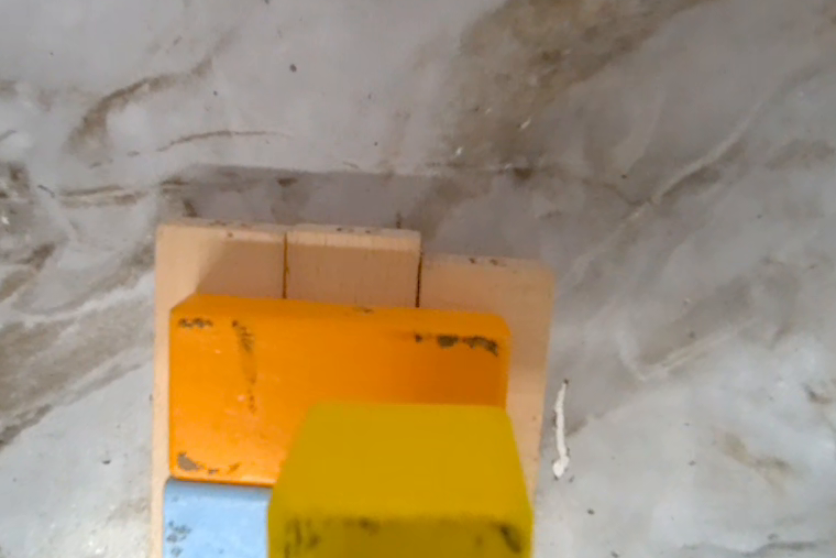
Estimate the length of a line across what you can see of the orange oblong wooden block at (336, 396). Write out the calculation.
Actual span ≈ 5.6 cm
Edge pixels: (171, 386), (499, 406)
Span in the image = √((499 − 171)² + (406 − 386)²) = 329 px
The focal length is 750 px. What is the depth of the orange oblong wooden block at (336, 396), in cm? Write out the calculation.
Distance = focal length × actual span / span in the image = 750 × 5.6 / 329 = 12.8 cm
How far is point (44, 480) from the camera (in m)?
0.162
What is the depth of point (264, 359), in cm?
12.6
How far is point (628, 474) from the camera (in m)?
0.156
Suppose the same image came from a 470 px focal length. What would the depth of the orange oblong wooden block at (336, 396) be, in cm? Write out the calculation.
Distance = focal length × actual span / span in the image = 470 × 5.6 / 329 = 8.0 cm
